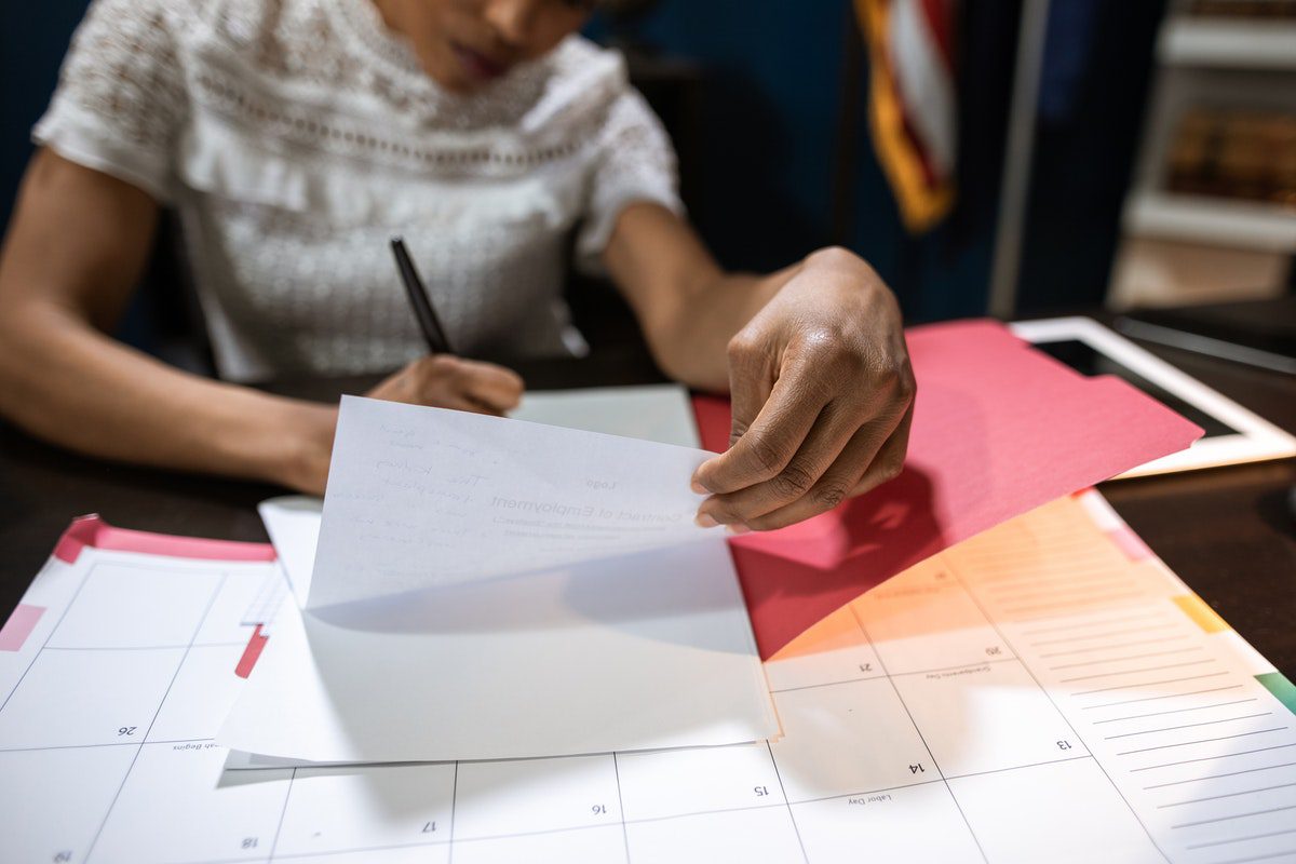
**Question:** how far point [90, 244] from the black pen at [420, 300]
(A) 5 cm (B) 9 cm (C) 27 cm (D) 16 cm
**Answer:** C

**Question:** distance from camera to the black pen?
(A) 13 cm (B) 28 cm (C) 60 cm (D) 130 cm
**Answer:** C

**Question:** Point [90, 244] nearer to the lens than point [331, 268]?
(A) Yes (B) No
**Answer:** A

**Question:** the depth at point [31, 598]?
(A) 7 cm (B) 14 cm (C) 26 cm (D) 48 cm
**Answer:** D

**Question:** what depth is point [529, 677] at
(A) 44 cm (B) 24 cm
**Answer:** A

